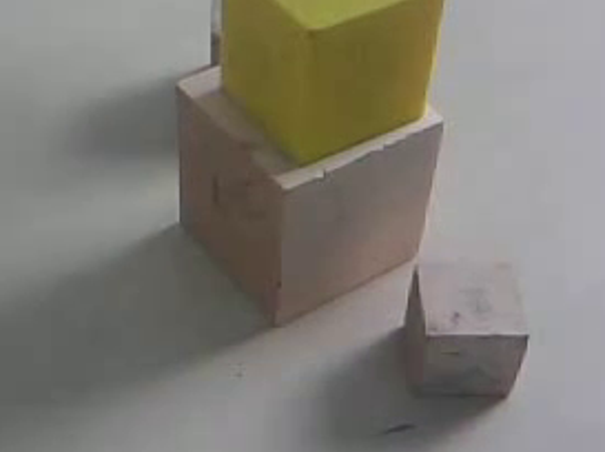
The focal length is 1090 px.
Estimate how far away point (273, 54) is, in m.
0.399
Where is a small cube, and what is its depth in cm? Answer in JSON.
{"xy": [464, 326], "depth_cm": 42.1}
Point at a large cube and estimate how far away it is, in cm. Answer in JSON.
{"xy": [298, 235], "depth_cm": 43.3}
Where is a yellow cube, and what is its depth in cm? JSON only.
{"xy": [331, 14], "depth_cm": 37.8}
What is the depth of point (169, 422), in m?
0.436
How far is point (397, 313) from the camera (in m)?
0.477
